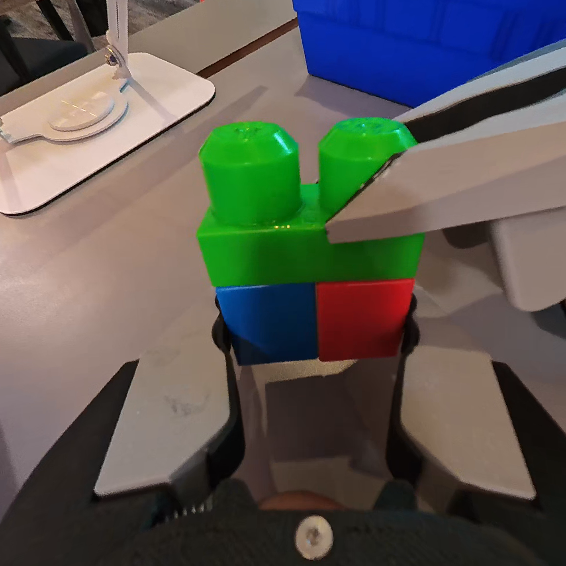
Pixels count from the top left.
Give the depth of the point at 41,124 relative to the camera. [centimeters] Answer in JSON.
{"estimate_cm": 35.7}
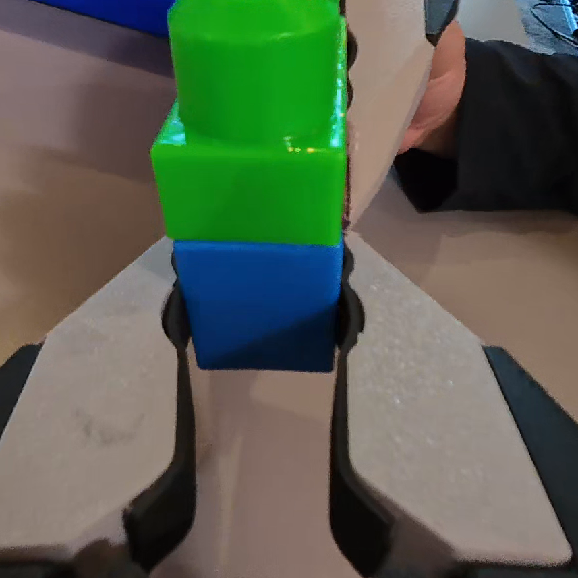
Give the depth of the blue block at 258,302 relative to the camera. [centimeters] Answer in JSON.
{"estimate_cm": 11.3}
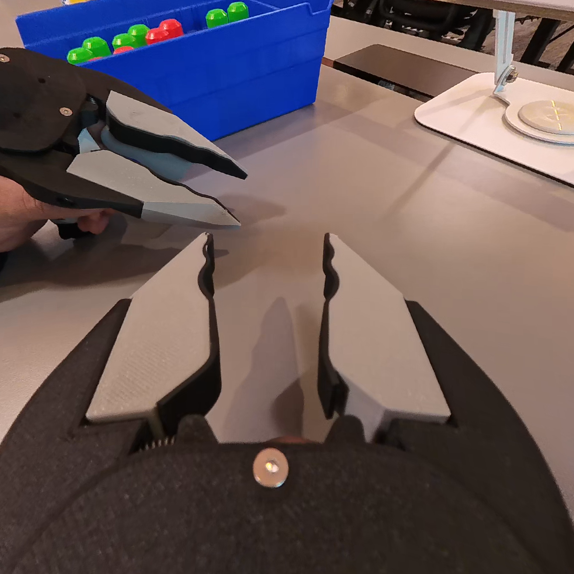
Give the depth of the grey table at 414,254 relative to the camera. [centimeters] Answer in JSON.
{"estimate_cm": 22.4}
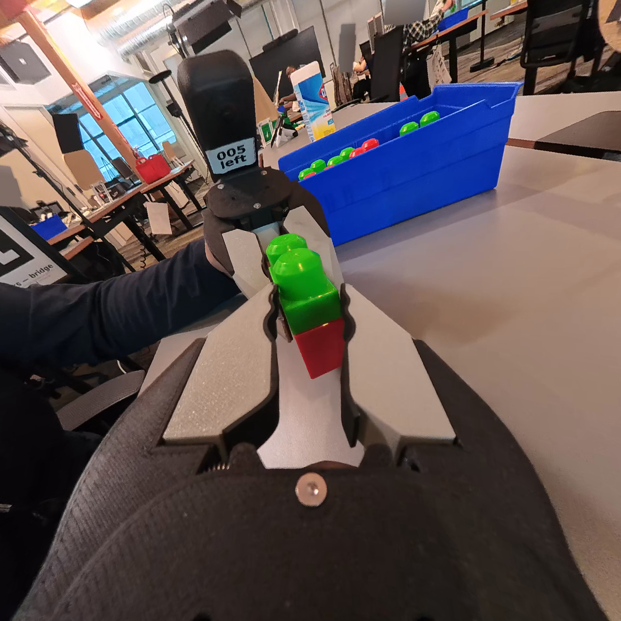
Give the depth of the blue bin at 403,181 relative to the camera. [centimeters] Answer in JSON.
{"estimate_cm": 31.0}
